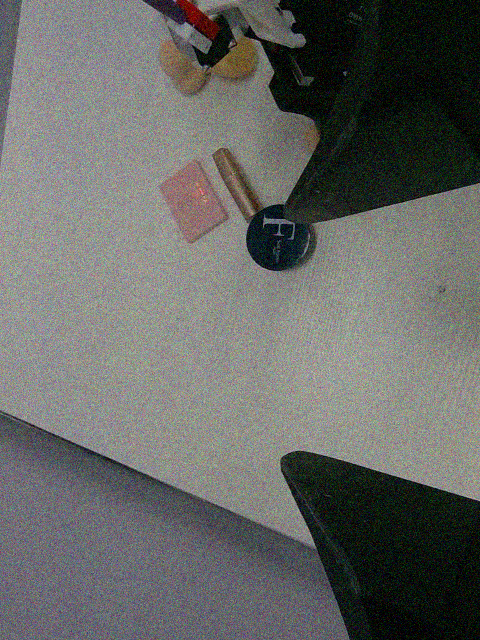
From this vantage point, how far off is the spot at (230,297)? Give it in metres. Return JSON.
{"answer_m": 0.42}
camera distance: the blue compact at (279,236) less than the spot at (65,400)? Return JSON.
{"answer": true}
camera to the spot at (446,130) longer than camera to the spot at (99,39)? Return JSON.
{"answer": false}
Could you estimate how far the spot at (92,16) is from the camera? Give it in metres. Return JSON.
{"answer_m": 0.45}
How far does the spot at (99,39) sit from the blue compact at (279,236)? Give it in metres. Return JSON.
{"answer_m": 0.33}
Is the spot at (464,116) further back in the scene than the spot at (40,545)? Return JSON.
{"answer": false}
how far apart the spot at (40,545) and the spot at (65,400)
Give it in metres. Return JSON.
{"answer_m": 0.18}
